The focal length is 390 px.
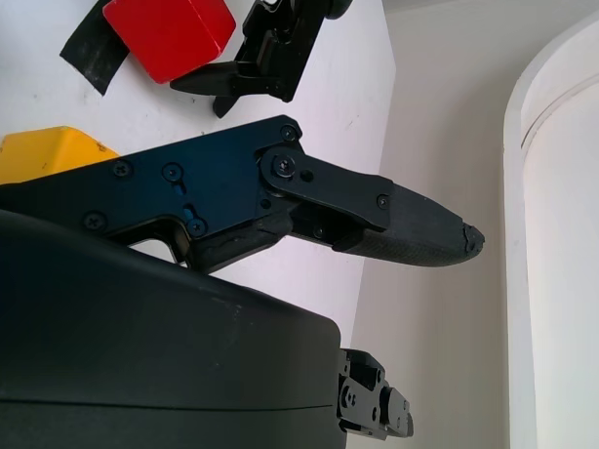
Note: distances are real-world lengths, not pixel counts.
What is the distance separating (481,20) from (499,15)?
43 millimetres

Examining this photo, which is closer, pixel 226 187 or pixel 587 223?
pixel 226 187

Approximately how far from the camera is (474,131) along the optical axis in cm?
85.6

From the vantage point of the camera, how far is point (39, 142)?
16.6cm

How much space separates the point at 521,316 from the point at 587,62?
26.17 inches

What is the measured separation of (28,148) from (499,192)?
0.75 metres

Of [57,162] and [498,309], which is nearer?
[57,162]

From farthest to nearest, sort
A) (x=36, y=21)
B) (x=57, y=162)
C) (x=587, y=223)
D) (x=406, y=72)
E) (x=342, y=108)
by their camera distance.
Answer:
(x=406, y=72)
(x=587, y=223)
(x=342, y=108)
(x=36, y=21)
(x=57, y=162)

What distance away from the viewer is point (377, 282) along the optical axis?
2.430 ft

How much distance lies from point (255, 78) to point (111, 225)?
0.685ft

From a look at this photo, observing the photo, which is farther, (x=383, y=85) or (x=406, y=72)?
(x=406, y=72)

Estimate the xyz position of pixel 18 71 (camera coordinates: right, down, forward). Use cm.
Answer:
(-13.4, -7.3, 18.6)

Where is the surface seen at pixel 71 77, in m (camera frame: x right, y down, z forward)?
(-0.123, -0.079, 0.209)

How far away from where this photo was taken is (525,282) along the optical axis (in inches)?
24.17

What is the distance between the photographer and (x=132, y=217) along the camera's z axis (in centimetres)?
7.5

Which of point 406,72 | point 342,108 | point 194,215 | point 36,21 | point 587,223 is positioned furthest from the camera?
point 406,72

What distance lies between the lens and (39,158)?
16.2 cm

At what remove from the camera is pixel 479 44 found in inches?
37.50

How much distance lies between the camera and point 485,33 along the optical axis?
3.145ft

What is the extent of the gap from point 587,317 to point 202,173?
810 mm

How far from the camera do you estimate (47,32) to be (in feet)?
0.65

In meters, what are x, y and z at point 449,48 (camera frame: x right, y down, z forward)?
(0.386, -0.454, 0.973)
